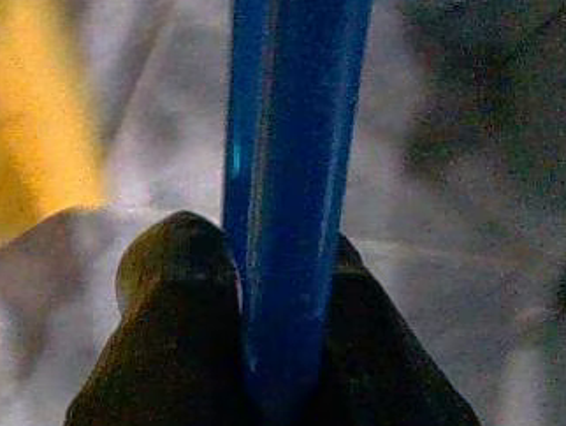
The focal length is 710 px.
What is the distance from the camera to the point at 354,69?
5.9cm

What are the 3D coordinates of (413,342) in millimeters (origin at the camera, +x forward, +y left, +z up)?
(73, -13, -13)

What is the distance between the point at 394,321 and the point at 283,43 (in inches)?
1.24

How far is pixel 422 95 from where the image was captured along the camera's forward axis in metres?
0.838

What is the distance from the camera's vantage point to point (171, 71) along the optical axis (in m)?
0.788

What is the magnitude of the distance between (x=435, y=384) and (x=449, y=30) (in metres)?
0.841

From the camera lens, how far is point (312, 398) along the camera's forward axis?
0.068 m

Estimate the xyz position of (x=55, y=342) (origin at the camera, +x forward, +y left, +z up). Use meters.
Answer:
(0.662, 0.218, -0.124)

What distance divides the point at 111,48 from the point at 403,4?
341mm

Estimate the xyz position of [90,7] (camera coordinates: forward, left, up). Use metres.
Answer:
(0.797, 0.221, 0.236)

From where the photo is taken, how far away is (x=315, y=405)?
67mm

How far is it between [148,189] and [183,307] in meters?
0.694

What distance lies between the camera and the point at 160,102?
0.778 m

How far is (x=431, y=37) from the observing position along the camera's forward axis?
853mm

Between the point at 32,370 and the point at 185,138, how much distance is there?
0.291 m

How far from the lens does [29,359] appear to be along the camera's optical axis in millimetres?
658

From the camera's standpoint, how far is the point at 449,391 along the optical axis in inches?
2.70
